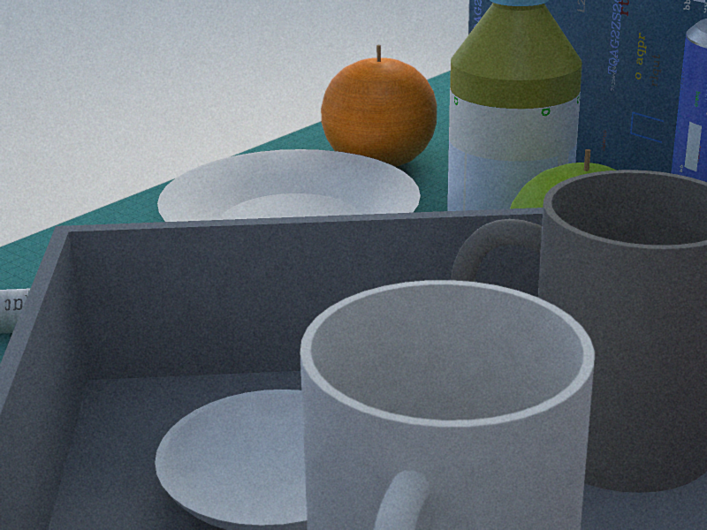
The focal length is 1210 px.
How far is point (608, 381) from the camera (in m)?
0.44
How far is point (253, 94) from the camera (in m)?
2.92
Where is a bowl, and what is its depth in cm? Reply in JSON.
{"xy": [239, 462], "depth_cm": 46.8}
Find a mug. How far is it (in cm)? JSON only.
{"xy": [627, 314], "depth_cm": 42.2}
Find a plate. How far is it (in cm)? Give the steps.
Position in the image: (288, 187)
Opposite edges: (165, 188), (412, 178)
Span in pixels = √((412 − 165)² + (188 − 178)²) = 247 px
Actual span ≈ 14.2 cm
Depth = focal length × actual span / span in pixels = 1210 × 14.2 / 247 = 69.6 cm
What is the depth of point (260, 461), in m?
0.47
